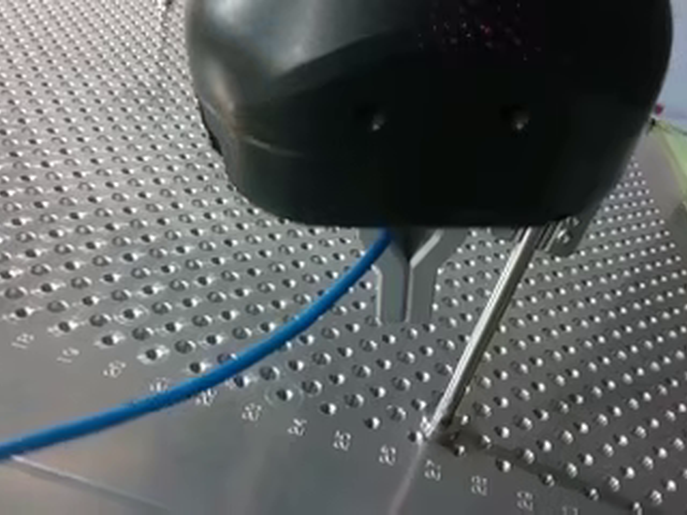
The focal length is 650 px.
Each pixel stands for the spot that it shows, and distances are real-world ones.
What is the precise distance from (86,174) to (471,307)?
9.46 inches

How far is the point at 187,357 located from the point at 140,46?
39.0 centimetres

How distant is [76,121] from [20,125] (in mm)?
35

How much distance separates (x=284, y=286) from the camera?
348mm

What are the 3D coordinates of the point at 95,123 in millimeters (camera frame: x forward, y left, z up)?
(448, 167, 90)

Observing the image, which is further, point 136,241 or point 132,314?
point 136,241

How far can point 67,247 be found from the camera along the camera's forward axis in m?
0.334

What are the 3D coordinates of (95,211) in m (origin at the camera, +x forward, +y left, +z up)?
(0.365, 0.137, 0.025)

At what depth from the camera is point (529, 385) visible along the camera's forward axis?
32.9cm

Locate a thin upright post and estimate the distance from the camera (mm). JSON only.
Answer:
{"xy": [481, 340], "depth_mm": 257}

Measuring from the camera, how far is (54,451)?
0.235 m

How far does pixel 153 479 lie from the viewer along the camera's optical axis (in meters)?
0.235

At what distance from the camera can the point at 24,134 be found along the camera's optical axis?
0.419m

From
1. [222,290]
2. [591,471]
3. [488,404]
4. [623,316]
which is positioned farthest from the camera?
[623,316]

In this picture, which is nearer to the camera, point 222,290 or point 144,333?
point 144,333

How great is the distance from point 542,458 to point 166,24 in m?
0.545

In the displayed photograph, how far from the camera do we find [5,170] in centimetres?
37.5

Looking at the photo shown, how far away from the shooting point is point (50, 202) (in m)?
0.361
